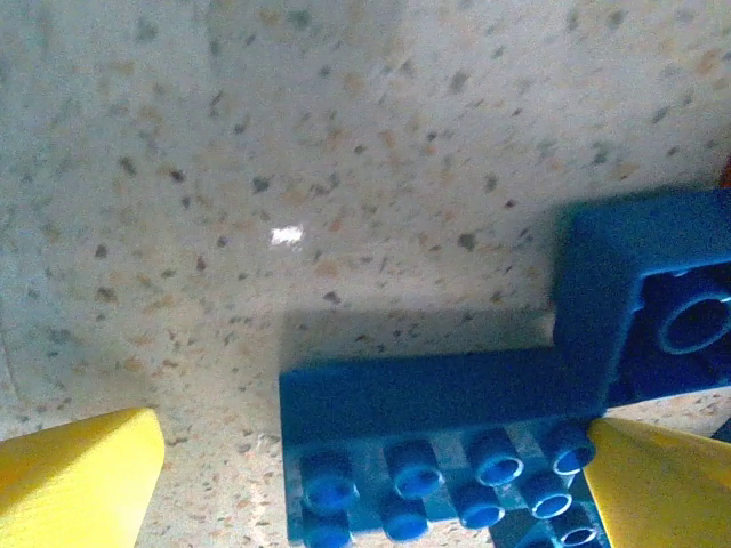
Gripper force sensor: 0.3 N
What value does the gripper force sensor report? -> 0.3 N
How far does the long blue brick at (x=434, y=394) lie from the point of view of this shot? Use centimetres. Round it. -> The depth is 9 cm.
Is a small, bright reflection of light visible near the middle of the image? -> Yes, it is.
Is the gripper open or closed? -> The gripper is open, with a wide gap between its fingers.
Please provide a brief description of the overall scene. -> Blue plastic toy bricks rest on a pale surface speckled with brown and grey flecks. Two yellow gripper fingers extend into view from the lower left and lower right, with the right one close to the bricks.
